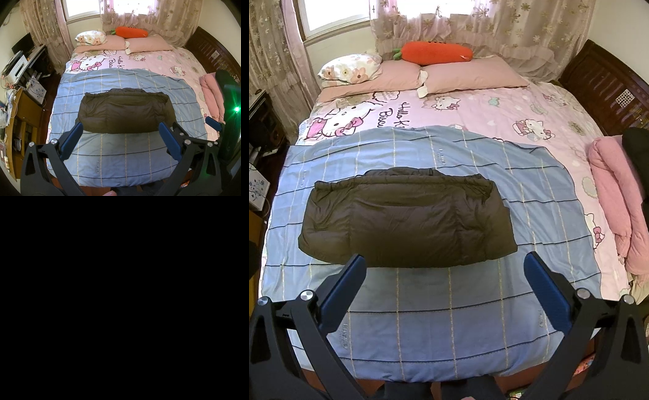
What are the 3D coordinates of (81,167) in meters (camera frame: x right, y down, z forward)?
(-0.240, 0.428, 0.398)

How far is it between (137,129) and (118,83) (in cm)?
40.9

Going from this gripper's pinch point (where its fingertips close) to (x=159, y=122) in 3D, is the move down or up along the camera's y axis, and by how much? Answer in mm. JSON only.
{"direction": "down", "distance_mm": 112}

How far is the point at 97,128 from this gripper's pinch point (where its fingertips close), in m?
0.384

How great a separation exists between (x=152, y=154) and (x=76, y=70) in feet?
3.196

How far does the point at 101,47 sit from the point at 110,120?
916 mm

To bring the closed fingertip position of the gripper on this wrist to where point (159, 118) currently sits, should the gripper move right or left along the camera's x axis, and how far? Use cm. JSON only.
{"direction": "right", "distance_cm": 22.6}

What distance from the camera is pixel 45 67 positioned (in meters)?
1.217

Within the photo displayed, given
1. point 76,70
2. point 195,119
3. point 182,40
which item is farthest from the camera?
point 182,40

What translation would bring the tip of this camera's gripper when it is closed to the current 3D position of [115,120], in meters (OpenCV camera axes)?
(-0.028, 0.090, 0.341)

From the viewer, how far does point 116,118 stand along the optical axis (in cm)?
47.3

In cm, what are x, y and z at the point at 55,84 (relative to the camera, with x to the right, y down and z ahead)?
(-126.5, -24.0, 143.9)

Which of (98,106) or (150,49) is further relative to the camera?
(150,49)

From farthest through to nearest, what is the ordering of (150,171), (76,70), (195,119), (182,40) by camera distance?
(182,40) > (76,70) > (195,119) > (150,171)

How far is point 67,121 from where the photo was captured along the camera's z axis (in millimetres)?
559

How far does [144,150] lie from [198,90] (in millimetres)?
820

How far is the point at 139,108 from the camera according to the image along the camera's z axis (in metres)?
0.500

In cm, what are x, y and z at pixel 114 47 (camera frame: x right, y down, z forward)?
(-7.3, -60.8, 102.2)

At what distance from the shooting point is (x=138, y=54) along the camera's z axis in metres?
1.004

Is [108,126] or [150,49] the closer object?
[108,126]

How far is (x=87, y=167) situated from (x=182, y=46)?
2.118 metres

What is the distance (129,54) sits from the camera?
39.19 inches

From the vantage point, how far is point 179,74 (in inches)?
32.82

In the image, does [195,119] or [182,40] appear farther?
[182,40]

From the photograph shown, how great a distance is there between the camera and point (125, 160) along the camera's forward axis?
445 mm

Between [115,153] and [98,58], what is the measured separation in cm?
93.6

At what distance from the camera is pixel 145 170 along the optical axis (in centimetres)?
40.1
